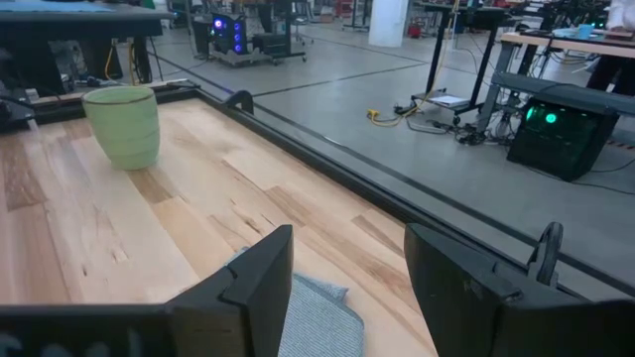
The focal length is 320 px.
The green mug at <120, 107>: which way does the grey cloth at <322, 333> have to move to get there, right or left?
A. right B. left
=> B. left
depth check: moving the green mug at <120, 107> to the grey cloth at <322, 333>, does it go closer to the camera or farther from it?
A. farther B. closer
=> B. closer
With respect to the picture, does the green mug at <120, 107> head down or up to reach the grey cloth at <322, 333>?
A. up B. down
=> B. down
